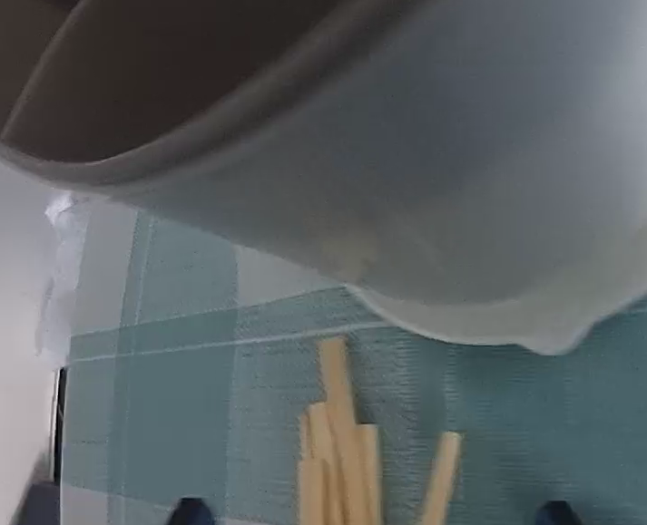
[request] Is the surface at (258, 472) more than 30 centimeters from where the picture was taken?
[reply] no
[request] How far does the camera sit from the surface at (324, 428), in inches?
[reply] The surface at (324, 428) sits about 5.7 inches away.
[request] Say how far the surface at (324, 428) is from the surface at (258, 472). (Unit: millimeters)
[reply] Close to 29 millimeters.
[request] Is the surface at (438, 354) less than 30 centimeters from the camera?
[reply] yes
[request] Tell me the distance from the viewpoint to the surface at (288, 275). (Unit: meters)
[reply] Approximately 0.172 meters.
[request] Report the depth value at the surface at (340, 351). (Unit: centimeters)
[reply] The depth is 14.9 centimeters.
